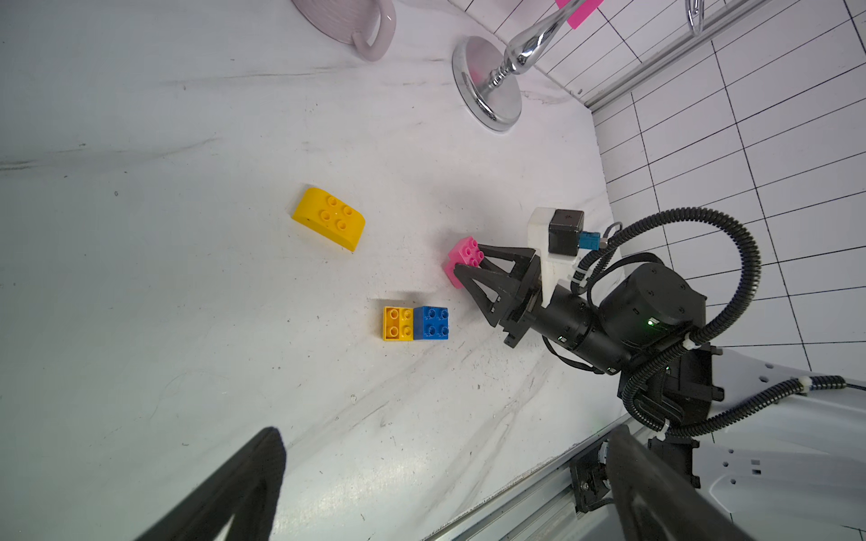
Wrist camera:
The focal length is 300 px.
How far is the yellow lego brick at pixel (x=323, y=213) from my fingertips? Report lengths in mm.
~241 mm
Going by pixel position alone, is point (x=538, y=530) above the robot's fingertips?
no
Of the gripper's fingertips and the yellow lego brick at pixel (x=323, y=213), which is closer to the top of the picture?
the yellow lego brick at pixel (x=323, y=213)
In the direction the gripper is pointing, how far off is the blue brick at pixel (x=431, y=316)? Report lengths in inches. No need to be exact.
~8 in
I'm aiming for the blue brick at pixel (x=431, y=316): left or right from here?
left
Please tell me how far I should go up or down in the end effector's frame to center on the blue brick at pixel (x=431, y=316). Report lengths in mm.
down: 91 mm
